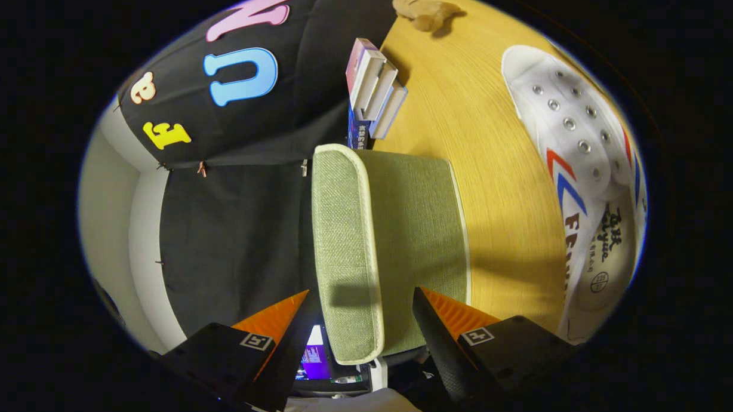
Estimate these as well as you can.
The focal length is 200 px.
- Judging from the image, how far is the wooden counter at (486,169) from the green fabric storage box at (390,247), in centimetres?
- My estimate is 15.0 cm.
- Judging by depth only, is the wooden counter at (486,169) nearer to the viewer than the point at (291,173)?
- yes
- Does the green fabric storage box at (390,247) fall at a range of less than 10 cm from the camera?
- no
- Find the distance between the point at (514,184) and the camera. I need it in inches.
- Roughly 6.1 in from the viewpoint.
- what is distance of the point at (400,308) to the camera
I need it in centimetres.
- Looks like 18.6 cm.
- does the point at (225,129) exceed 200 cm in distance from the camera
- no
